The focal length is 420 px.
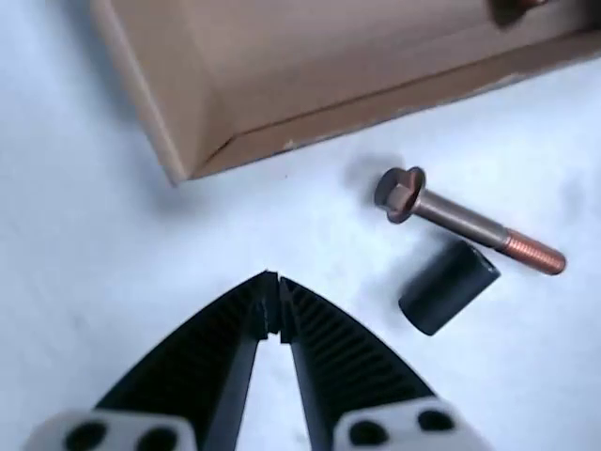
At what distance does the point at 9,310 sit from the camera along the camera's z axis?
0.560 ft

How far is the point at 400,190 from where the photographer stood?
0.136 m

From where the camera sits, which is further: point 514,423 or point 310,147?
point 514,423

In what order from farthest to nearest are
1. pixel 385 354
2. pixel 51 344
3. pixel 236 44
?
pixel 51 344 > pixel 236 44 > pixel 385 354

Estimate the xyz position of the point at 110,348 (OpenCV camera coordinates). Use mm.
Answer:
(-79, 52, 177)

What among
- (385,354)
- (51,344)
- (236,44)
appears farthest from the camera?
(51,344)

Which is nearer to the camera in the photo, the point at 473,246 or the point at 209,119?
the point at 209,119

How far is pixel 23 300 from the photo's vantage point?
16.9cm

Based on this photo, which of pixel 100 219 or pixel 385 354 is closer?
pixel 385 354

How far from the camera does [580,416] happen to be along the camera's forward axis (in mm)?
194

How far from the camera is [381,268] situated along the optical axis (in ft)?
0.544

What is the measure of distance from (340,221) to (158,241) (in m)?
0.069

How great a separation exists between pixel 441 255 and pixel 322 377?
0.293 feet

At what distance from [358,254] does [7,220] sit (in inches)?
5.17

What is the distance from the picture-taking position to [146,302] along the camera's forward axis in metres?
0.170

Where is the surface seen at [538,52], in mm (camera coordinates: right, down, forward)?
(70, -50, 124)

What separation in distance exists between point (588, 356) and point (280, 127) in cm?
16.4

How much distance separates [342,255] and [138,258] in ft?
0.257

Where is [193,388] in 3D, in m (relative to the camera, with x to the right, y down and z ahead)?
(-0.022, 0.034, 0.088)

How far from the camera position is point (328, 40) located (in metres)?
0.135

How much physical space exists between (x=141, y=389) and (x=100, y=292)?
0.094 m

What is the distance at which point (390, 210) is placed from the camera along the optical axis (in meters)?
0.143

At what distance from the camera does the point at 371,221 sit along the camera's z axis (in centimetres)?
15.9
